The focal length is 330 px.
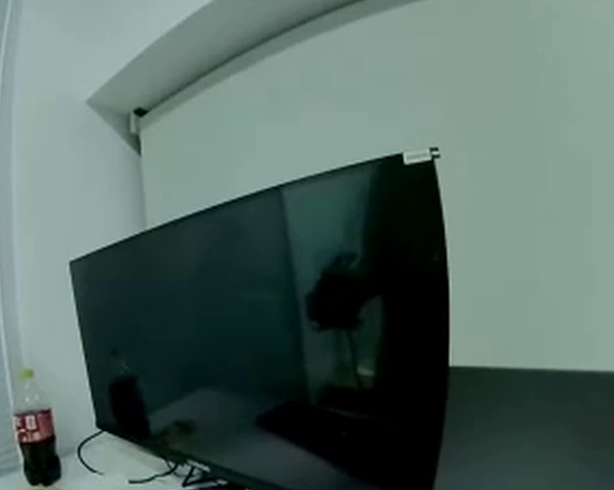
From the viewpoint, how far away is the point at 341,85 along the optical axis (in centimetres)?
75.2

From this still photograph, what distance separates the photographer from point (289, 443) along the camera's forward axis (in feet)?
1.11

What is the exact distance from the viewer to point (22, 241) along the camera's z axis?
606 mm

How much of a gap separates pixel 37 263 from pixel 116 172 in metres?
0.42

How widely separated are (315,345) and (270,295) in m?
0.07

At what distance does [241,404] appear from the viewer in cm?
36.7

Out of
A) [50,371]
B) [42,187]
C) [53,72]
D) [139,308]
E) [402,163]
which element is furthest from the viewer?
[53,72]

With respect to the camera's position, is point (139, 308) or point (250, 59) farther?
point (250, 59)

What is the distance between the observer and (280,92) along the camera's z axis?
0.81m

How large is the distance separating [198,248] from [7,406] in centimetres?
64.1

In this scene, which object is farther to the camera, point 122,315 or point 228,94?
point 228,94

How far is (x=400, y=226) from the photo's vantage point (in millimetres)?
313

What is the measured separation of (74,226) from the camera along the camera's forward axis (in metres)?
0.76

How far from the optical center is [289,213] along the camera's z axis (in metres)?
0.36

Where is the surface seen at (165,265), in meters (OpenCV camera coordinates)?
(-0.188, 0.021, 0.429)

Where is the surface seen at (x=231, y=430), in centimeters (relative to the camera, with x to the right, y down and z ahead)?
(-8.4, 23.4, 37.2)

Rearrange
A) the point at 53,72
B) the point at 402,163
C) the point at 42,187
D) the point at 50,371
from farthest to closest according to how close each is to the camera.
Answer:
the point at 53,72 > the point at 42,187 > the point at 50,371 > the point at 402,163

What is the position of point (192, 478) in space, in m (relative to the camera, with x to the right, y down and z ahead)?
(-0.188, 0.436, 0.492)

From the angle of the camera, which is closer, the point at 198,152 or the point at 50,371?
the point at 50,371

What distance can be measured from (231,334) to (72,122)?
2.896 ft

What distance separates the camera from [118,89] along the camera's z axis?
0.90 meters

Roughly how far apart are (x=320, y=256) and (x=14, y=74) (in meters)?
0.98

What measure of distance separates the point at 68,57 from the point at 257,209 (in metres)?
1.00
